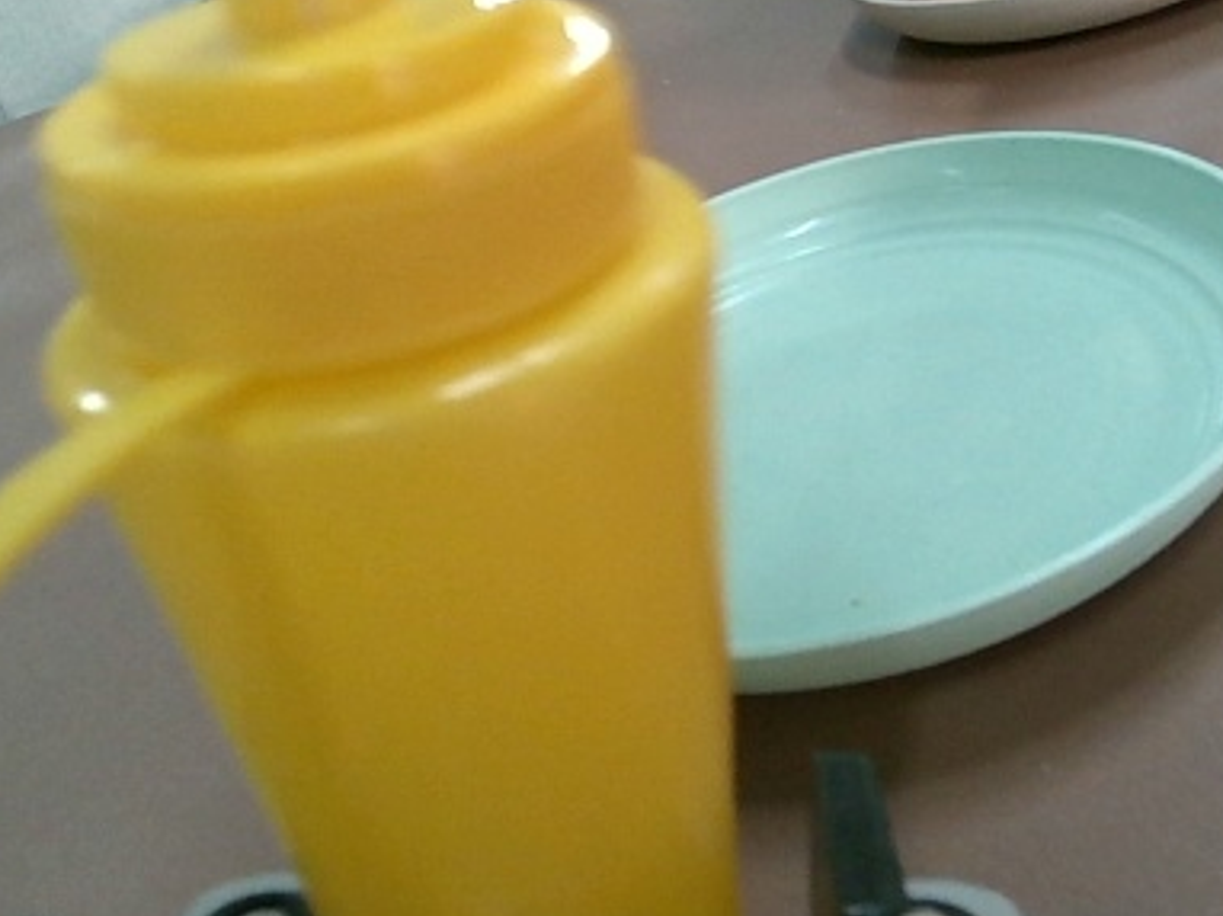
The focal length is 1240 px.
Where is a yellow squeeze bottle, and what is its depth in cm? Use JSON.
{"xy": [356, 187], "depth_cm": 6.7}
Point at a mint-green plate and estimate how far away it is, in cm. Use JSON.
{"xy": [1010, 347], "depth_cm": 29.2}
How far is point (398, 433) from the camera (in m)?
0.07
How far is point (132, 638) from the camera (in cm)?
31.4
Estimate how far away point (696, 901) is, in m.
0.10
